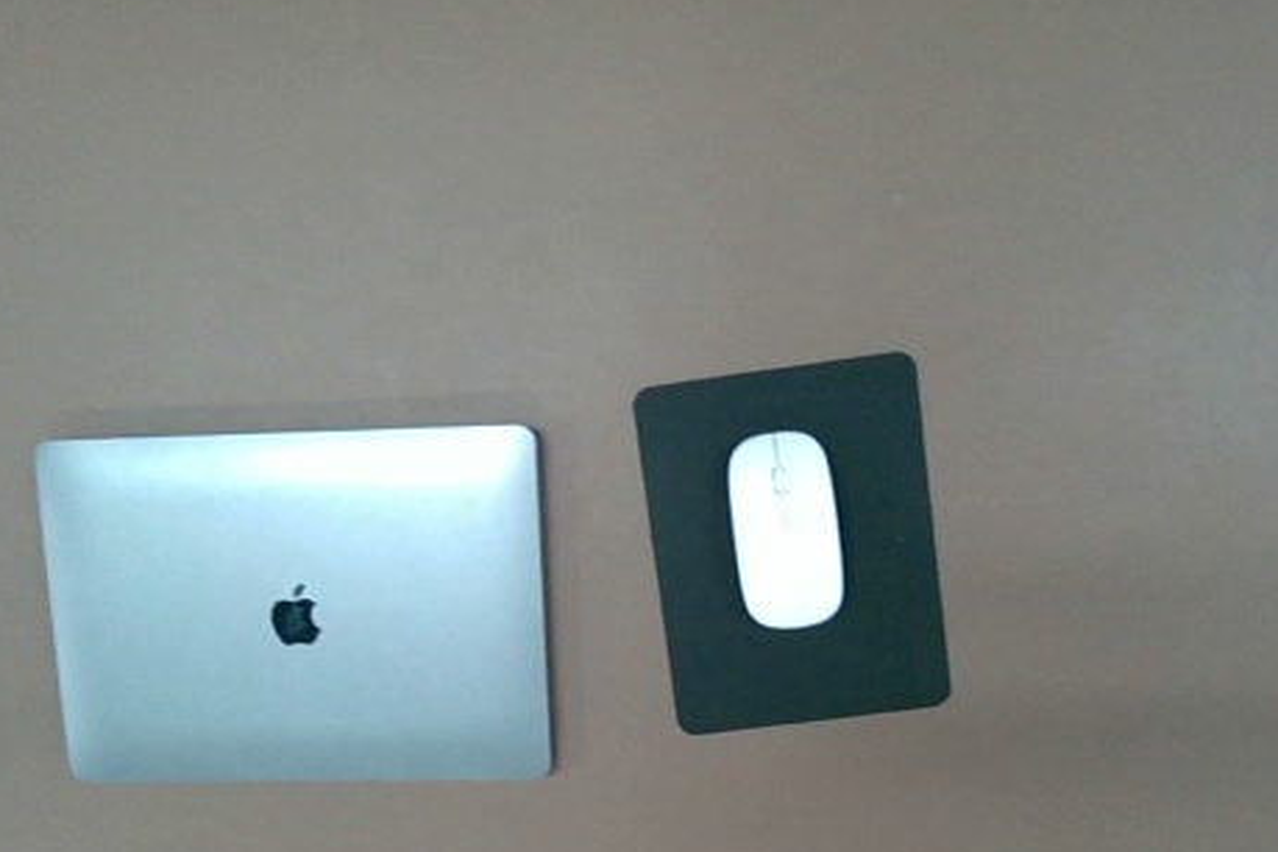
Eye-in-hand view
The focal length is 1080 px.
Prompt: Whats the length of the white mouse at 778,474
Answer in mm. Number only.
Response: 112

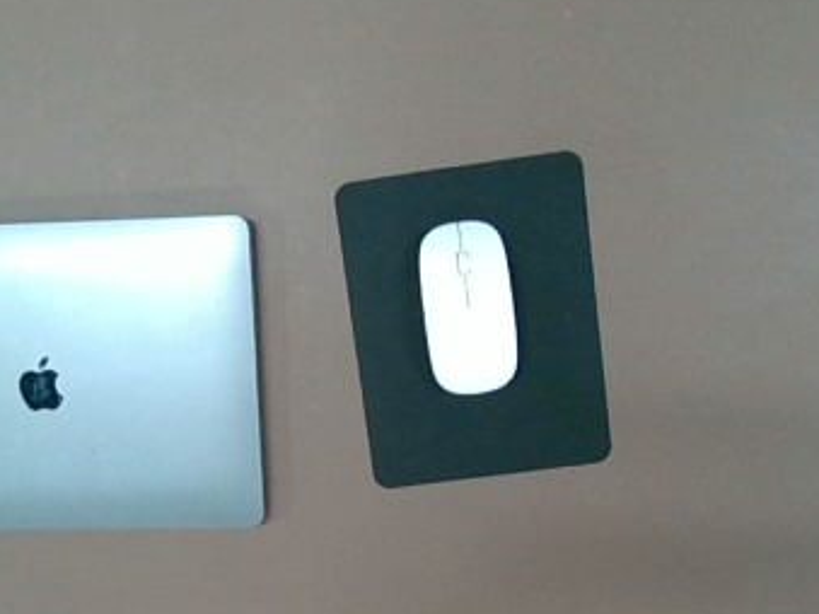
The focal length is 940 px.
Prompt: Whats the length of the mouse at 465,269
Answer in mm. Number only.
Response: 112

